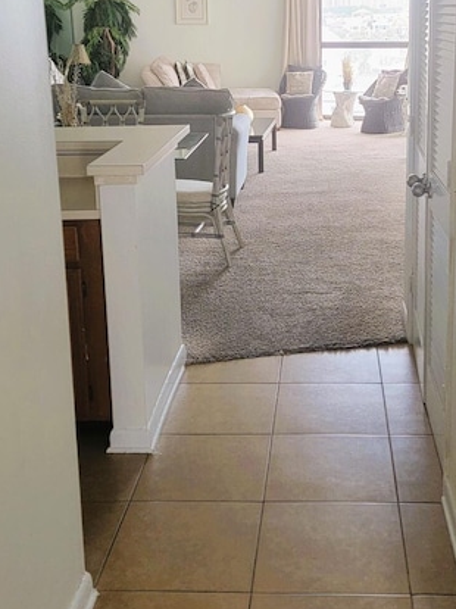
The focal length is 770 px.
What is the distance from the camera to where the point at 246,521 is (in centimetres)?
249

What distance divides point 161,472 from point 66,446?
0.84 metres

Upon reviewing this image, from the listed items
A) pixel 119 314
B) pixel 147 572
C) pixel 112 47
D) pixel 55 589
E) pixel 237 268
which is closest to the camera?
pixel 55 589

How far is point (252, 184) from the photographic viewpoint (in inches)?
258

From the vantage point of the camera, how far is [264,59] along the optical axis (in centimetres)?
968

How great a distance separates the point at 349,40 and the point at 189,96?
5.15m

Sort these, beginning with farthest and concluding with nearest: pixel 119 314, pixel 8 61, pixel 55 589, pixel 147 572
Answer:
pixel 119 314, pixel 147 572, pixel 55 589, pixel 8 61

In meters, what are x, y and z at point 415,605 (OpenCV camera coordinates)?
(0.49, 0.77, 2.12)

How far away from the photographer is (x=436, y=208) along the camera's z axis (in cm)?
254

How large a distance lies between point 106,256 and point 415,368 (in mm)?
1455

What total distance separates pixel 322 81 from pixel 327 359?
676cm

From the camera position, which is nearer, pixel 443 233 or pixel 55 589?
pixel 55 589

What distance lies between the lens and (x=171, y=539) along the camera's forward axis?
2449 millimetres

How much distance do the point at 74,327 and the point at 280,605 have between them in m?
1.18

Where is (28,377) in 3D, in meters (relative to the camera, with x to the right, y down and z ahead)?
(-0.41, 0.15, 1.72)

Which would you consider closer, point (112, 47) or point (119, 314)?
point (119, 314)

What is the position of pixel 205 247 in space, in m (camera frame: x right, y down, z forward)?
(-0.14, -0.37, 5.01)

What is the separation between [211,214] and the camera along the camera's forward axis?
180 inches

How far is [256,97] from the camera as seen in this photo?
8.48m

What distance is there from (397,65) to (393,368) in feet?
23.9

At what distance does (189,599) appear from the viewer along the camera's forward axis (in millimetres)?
2205

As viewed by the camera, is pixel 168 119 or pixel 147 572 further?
pixel 168 119

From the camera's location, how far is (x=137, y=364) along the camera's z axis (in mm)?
2811
